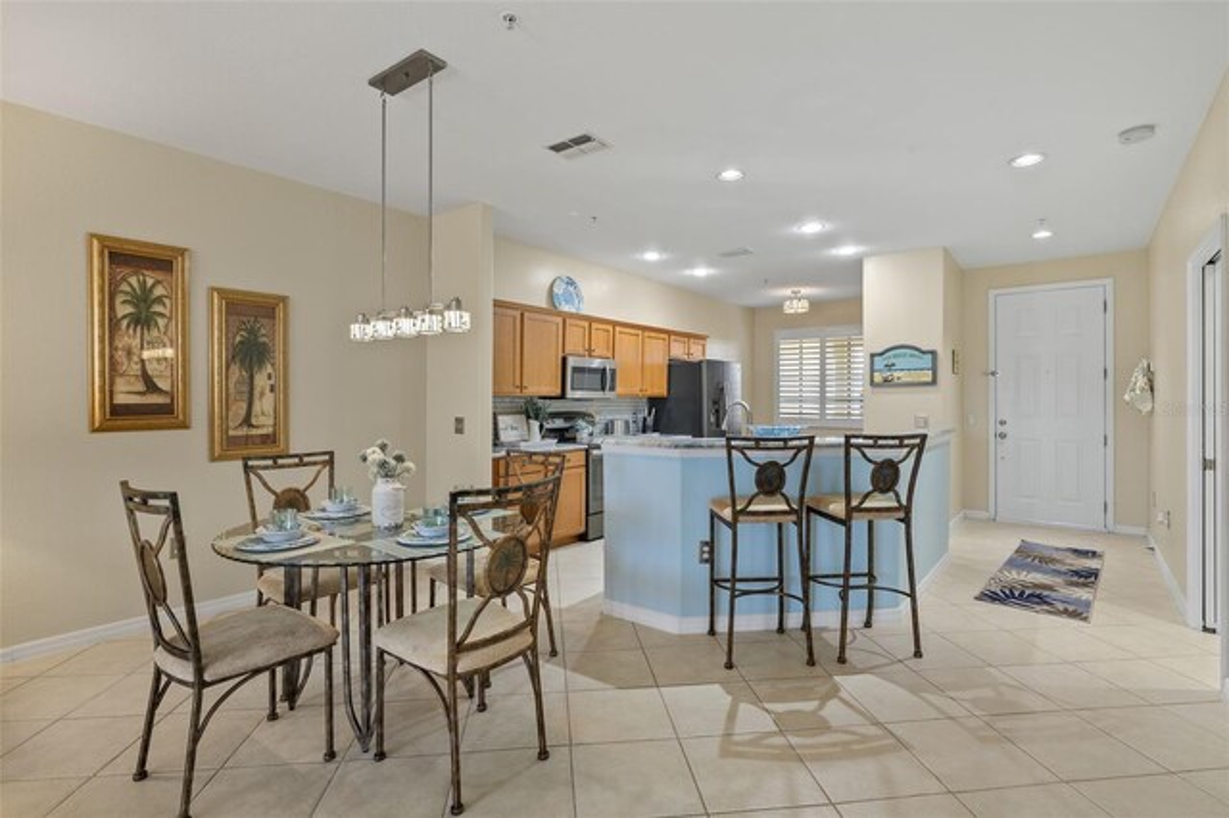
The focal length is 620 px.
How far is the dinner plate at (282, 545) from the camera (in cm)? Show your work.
Opposite edges: (235, 545), (318, 542)
True size ≈ 30.8 cm
Size in pixels = √((318 − 235)² + (545 − 542)²) = 83 px
Depth = focal length × true size ÷ size in pixels = 620 × 30.8 ÷ 83 = 230.1 cm
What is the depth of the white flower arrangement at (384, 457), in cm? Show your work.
Opposite edges: (376, 441), (401, 480)
True size ≈ 19.9 cm
Size in pixels = √((401 − 376)² + (480 − 441)²) = 46 px
Depth = focal length × true size ÷ size in pixels = 620 × 19.9 ÷ 46 = 268.2 cm
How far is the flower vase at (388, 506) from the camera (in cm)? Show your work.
Opposite edges: (388, 479), (388, 529)
True size ≈ 21.2 cm
Size in pixels = 529 − 479 = 50 px
Depth = focal length × true size ÷ size in pixels = 620 × 21.2 ÷ 50 = 262.9 cm
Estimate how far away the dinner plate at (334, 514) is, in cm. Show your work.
Opposite edges: (306, 516), (369, 511)
True size ≈ 28.8 cm
Size in pixels = √((369 − 306)² + (516 − 511)²) = 63 px
Depth = focal length × true size ÷ size in pixels = 620 × 28.8 ÷ 63 = 283.4 cm
